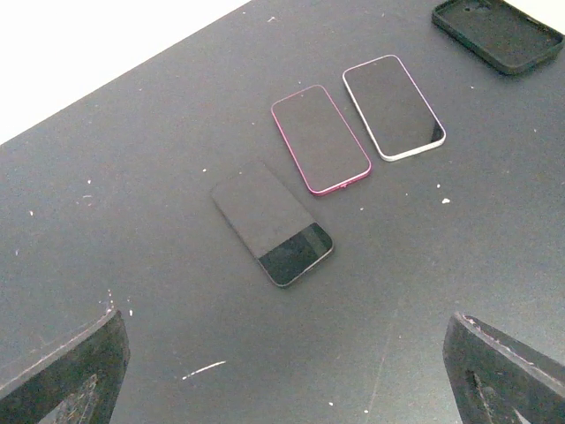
> The black phone at (281, 234) or the case at (508, 39): which one is nearer the camera?
The black phone.
> Edge to edge, how wide is the black phone at (281, 234) in cm?
7.0 cm.
> The purple-edged phone at (330, 158) width in cm?
7.2 cm.
> please estimate depth for the purple-edged phone at (330, 158)
Use cm.
37.8 cm.
